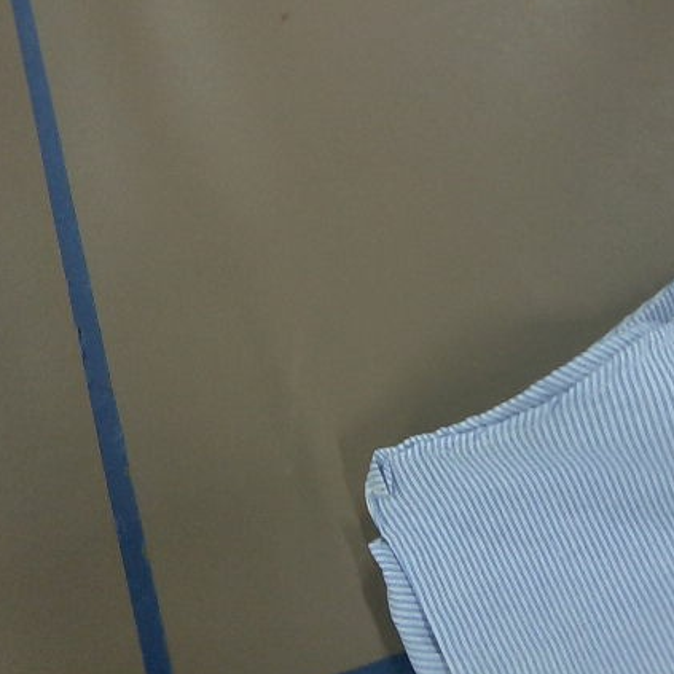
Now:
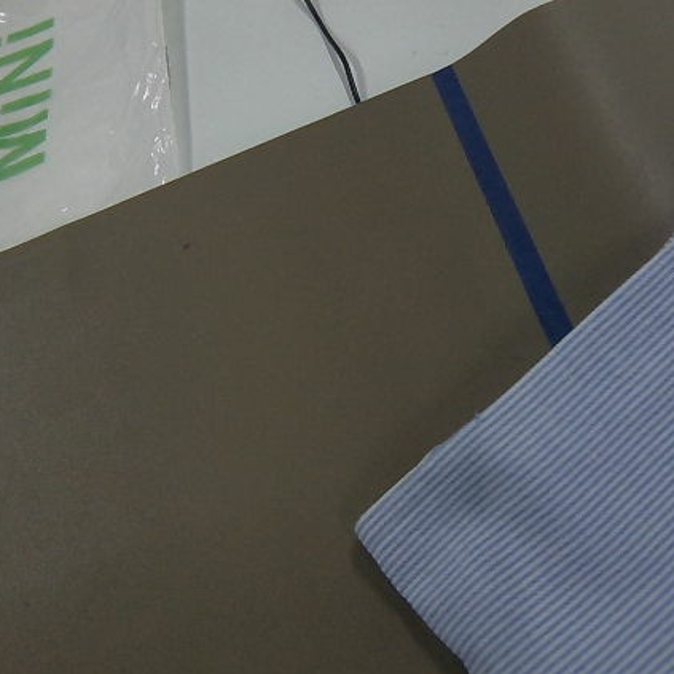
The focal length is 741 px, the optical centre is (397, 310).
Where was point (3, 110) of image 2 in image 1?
out of view
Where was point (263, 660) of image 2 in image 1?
out of view
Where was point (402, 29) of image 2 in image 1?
out of view
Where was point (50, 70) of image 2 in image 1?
out of view
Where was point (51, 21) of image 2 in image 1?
out of view
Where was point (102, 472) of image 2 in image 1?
out of view
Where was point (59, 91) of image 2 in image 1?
out of view
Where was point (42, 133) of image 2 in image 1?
out of view
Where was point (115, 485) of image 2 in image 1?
out of view
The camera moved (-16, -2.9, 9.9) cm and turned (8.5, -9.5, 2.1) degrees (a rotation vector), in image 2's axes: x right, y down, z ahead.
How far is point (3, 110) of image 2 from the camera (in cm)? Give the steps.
Same point in image 1: out of view, so can't triangulate
Depth ≈ 55.7 cm
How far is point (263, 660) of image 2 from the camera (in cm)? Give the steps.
Same point in image 1: out of view, so can't triangulate
Depth ≈ 24.8 cm
